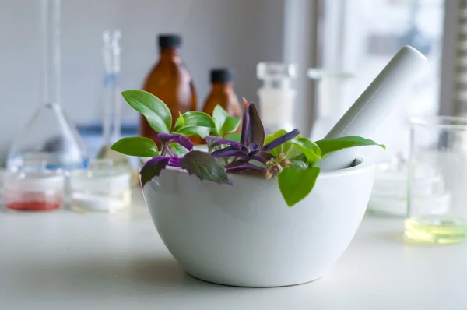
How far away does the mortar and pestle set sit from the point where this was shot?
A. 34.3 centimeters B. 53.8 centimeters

B

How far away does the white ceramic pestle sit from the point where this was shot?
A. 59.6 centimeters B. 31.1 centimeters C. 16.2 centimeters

A

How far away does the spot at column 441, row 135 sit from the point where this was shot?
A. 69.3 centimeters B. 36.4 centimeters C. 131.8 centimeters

A

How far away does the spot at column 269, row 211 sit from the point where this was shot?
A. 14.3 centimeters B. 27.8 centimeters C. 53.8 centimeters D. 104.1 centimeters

C

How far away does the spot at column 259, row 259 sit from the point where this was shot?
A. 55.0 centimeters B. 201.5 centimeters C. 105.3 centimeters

A

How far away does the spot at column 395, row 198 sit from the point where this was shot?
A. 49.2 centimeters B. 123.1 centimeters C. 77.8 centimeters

C

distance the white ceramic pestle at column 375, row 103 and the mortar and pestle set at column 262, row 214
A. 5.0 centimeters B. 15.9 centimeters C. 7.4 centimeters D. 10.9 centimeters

D

